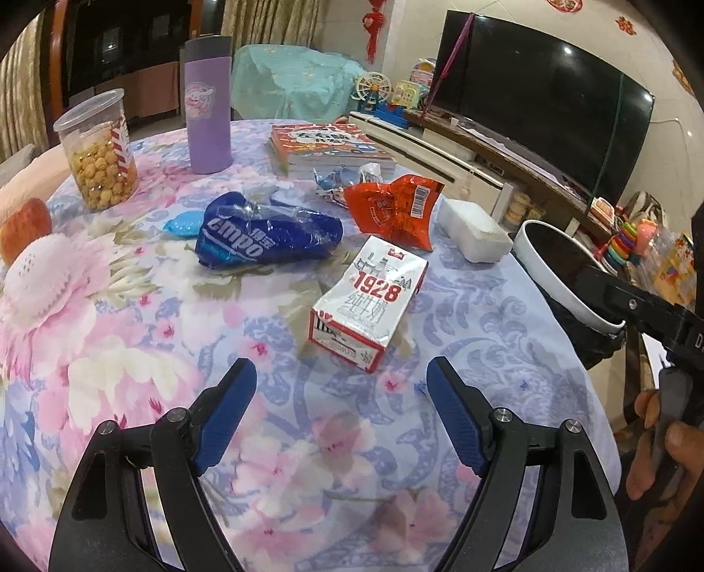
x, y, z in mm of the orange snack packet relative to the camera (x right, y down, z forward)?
(47, -66, 220)
